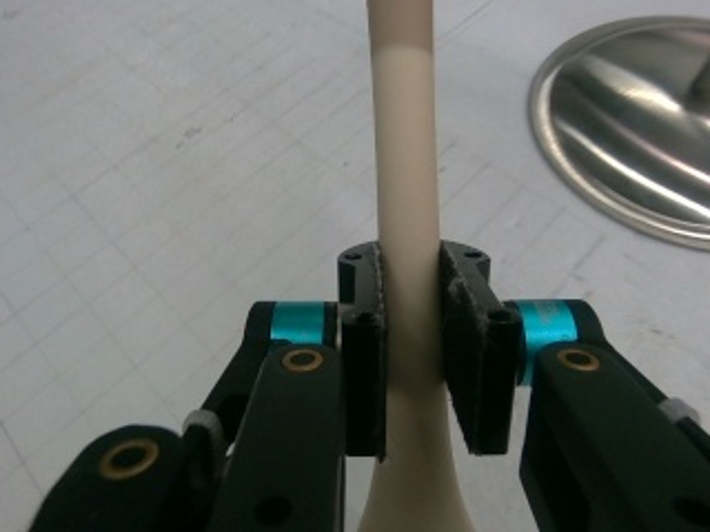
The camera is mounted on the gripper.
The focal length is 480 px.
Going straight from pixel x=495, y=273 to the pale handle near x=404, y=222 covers 107mm.
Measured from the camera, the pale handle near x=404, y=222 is 96mm away.
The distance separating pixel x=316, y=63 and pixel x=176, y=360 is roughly 175mm.
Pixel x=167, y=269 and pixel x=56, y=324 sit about 49mm from each other.
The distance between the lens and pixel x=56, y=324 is 198mm.
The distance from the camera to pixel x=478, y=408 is 78mm.
